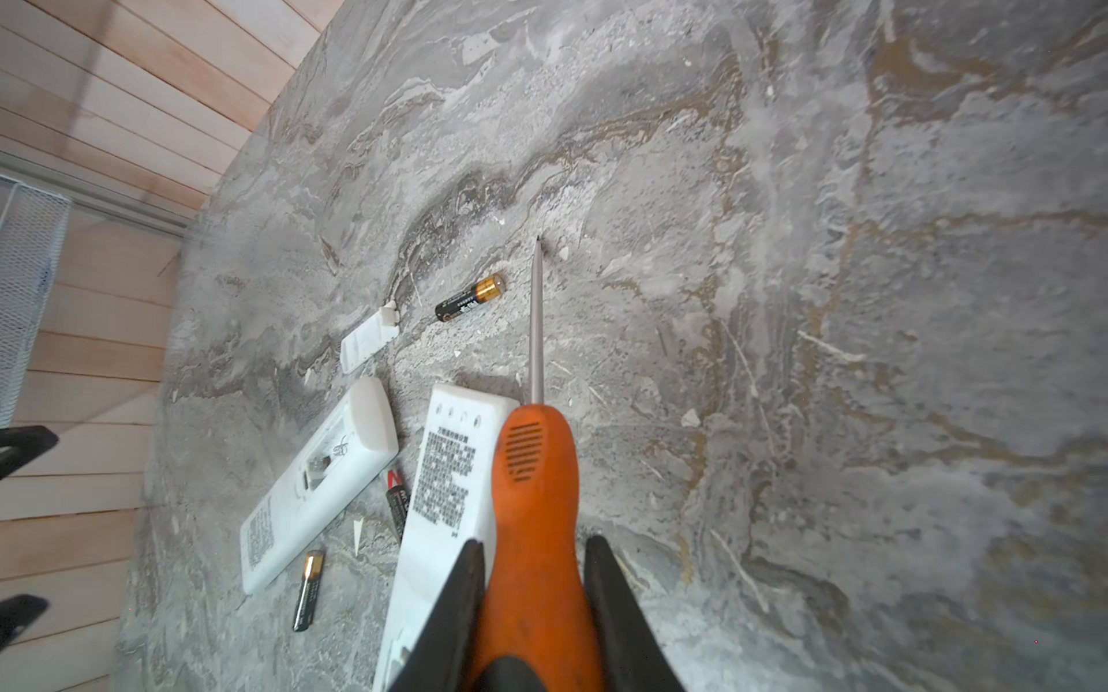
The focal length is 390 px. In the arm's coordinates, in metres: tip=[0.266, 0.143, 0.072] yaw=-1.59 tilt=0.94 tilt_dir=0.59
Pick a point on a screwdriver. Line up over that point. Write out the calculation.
Screwdriver: pixel (531, 479)
Going straight down, the gripper lands at: (626, 522)
Gap right in the image ≈ 0.011 m (measured parallel to the ground, though from here the point appears left of the landing spot)
Gap up in the image ≈ 0.018 m
Image right, in the arm's axes = (cos(yaw), sin(yaw)) = (cos(-1.59), sin(-1.59)) = (-0.019, -1.000)
Image up, in the arm's axes = (-sin(yaw), cos(yaw)) = (1.000, -0.019)
Move = gap right × image right + gap up × image up = 0.011 × (-0.019, -1.000) + 0.018 × (1.000, -0.019) = (0.018, -0.011) m
Target = tip + move = (0.266, 0.143) + (0.018, -0.011) = (0.284, 0.132) m
Length of the move = √(0.018² + (-0.011)²) = 0.021 m
Already lined up (within 0.02 m)? 0.021 ≥ 0.02, so no
